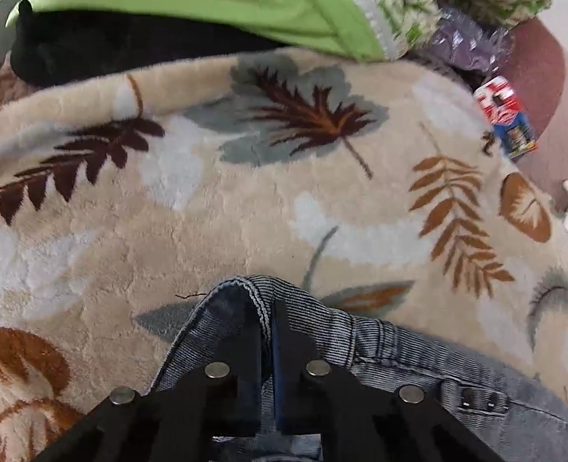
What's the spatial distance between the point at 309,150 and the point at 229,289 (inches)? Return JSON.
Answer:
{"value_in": 5.0}
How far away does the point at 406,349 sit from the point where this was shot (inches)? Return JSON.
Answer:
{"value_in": 5.4}
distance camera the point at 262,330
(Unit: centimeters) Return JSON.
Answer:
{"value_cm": 10.5}
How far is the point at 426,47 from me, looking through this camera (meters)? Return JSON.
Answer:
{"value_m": 0.303}
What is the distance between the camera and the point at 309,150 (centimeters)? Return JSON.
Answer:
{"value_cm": 20.5}
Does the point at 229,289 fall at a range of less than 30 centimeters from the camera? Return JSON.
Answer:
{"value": true}
